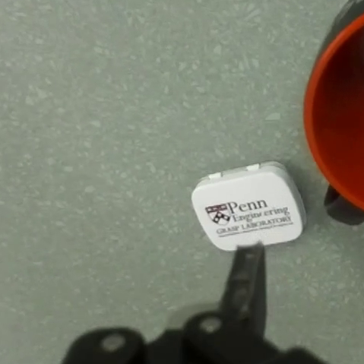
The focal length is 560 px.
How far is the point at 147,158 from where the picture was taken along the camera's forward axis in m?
0.335

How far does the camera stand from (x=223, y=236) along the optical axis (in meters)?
0.332

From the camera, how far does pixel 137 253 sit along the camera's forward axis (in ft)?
1.248

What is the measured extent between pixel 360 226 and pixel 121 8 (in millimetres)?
176

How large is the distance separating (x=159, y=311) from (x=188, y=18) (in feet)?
0.703

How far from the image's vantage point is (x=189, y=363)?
0.114 metres

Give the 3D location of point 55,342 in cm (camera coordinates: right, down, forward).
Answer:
(-9.5, 12.4, 45.8)

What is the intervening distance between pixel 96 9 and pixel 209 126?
80mm

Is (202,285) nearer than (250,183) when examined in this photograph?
No

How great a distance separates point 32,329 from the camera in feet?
1.492

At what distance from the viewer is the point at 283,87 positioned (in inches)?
11.20

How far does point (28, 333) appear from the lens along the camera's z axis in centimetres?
46.0

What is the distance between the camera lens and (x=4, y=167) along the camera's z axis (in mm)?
370

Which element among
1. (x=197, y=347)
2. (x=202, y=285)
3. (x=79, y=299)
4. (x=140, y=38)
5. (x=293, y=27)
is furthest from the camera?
(x=79, y=299)

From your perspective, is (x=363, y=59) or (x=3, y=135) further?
(x=3, y=135)

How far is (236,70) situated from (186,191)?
8.7 centimetres

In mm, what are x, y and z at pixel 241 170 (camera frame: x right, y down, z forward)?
(34, -6, 314)
